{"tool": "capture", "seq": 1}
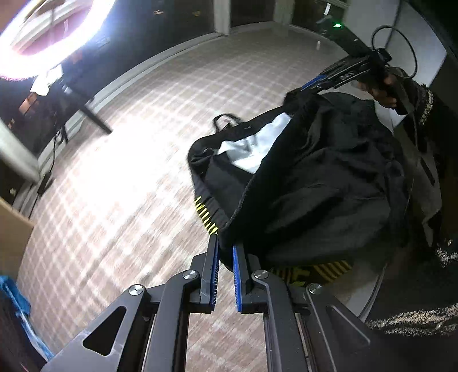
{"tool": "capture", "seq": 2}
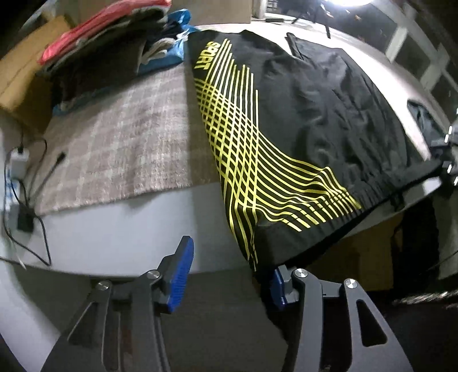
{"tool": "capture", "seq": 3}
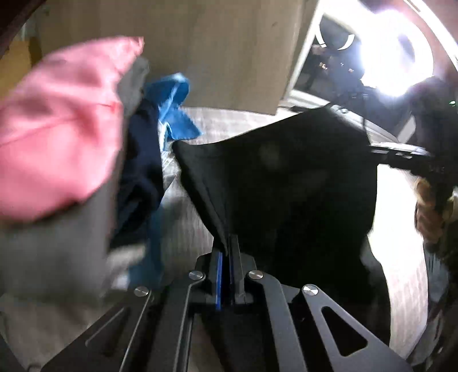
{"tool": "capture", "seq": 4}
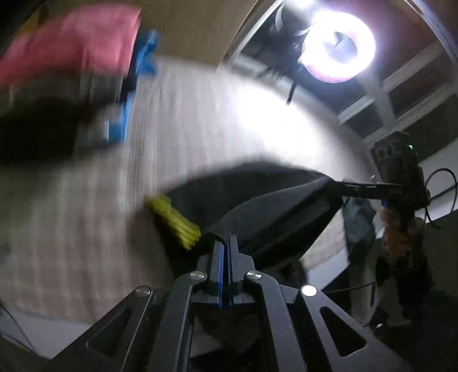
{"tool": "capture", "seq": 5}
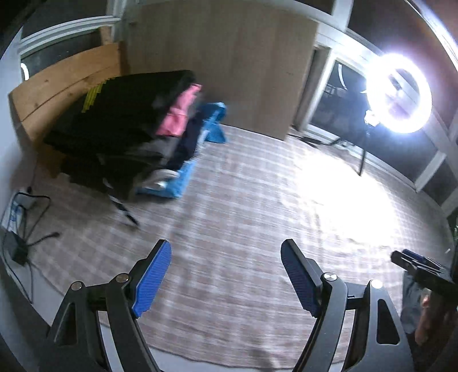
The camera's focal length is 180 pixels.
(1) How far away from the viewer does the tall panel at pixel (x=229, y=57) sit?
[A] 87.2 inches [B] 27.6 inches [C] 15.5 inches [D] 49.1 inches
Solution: [C] 15.5 inches
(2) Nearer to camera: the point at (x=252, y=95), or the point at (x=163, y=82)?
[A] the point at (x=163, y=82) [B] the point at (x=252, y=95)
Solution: [A] the point at (x=163, y=82)
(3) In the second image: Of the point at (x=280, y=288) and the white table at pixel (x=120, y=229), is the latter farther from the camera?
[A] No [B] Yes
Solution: [B] Yes
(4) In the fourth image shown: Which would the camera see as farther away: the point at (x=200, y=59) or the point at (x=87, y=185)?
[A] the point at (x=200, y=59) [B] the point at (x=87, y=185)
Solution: [A] the point at (x=200, y=59)
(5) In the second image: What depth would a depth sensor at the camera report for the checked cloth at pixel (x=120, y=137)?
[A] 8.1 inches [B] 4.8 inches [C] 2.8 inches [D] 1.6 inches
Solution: [A] 8.1 inches
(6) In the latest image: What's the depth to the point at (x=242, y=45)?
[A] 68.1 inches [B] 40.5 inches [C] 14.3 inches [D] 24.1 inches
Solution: [C] 14.3 inches
